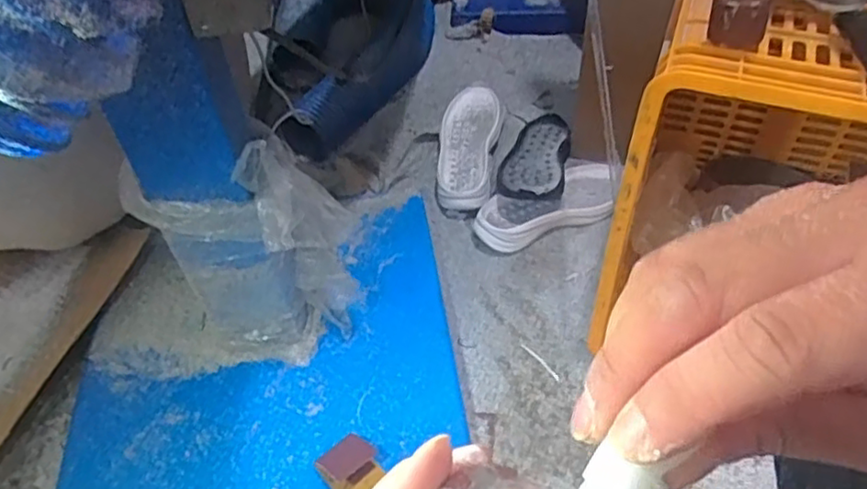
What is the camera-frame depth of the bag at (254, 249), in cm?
80.0
